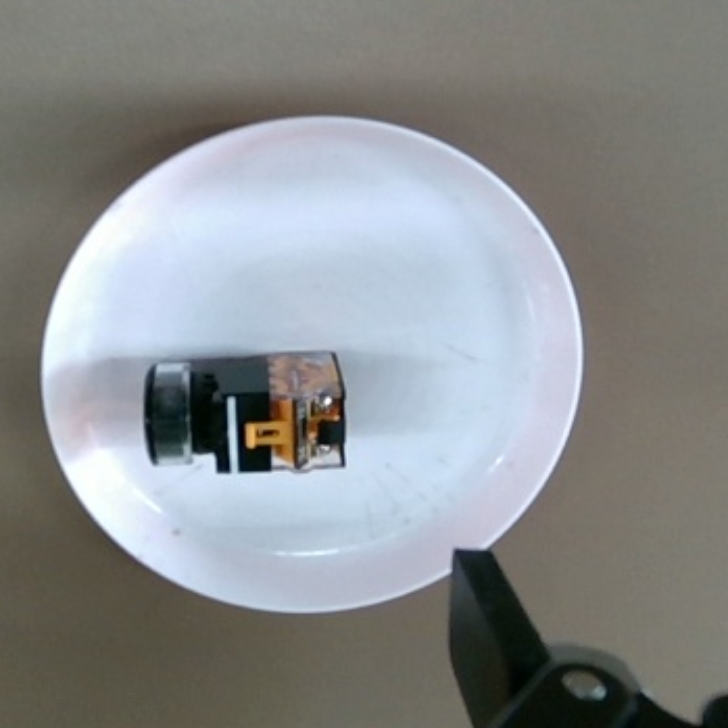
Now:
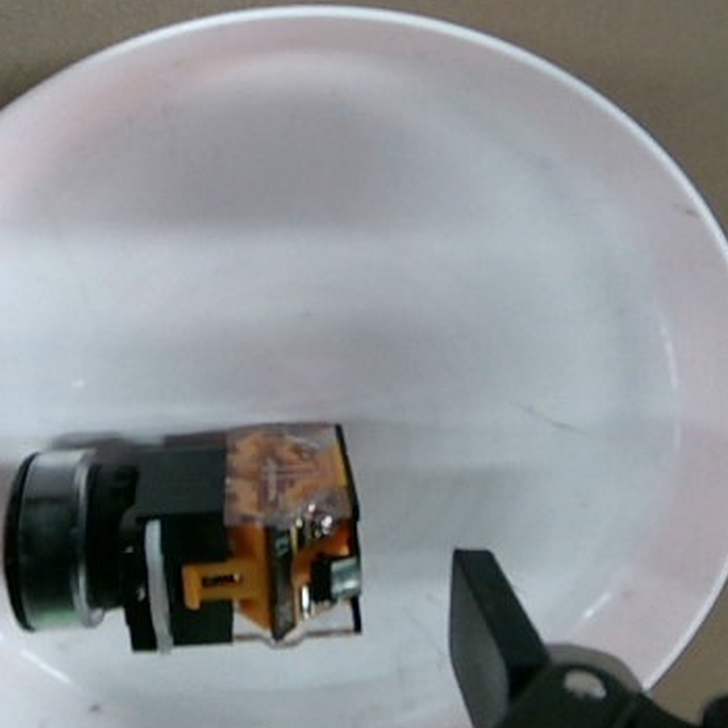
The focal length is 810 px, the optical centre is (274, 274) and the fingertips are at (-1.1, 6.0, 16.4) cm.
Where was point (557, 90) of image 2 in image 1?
[464, 166]
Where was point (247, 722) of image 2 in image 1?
[271, 544]
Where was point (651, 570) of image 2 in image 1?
[524, 447]
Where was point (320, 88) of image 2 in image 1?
[328, 155]
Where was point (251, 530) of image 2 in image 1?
[284, 404]
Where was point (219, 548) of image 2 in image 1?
[266, 414]
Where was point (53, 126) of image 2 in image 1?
[175, 176]
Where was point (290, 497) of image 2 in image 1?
[306, 388]
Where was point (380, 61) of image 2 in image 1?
[363, 140]
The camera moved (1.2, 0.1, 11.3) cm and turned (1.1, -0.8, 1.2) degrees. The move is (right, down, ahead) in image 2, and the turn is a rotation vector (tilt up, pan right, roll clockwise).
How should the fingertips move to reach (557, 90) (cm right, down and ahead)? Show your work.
Match in image 1: (464, 166)
Lens distortion: small
Without the rotation = (464, 166) rotated by (-1.1, 0.8, -1.2) degrees = (473, 177)
Shift in y = 177 - 90 = 87 px
Pixels from centre = 177 - 274 = -97 px
Depth = (focal length * move down - pixels from centre * move ahead) / shift = (810 * 0.1 - (-97) * 11.3) / 87 = (81 - (-1096.1)) / 87 = 1177.1 / 87 = 13.5 cm
Right of the camera = (x - centre x) * depth / focal length = (557 - 274) * 13.5 / 810 = 4.7 cm
Down from the camera = (y - centre y) * depth / focal length = (90 - 274) * 13.5 / 810 = -3.1 cm
From the fingertips = (right, down, depth) - fingertips = (4.7, -3.1, 13.5) - (-1.1, 6.0, 16.4) = (5.8, -9.1, -2.9) cm
Would closing now pinch that exact spot? no
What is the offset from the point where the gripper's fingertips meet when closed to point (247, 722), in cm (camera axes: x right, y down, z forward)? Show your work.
Match in image 1: (271, 544)
Lens distortion: small
Without the rotation = (271, 544) rotated by (-1.1, 0.8, -1.2) degrees = (288, 561)
Shift in y = 561 - 722 = -161 px
Pixels from centre = 561 - 274 = 287 px
Depth = (focal length * move down - pixels from centre * move ahead) / shift = (810 * 0.1 - 287 * 11.3) / (-161) = (81 - 3243.1) / (-161) = -3162.1 / (-161) = 19.6 cm
Right of the camera ~ -0.7 cm
Down from the camera ~ 11.0 cm
From the fingertips = (right, down, depth) - fingertips = (-0.7, 11.0, 19.6) - (-1.1, 6.0, 16.4) = (0.4, 5.0, 3.2) cm
Would closing now pinch that exact spot? no
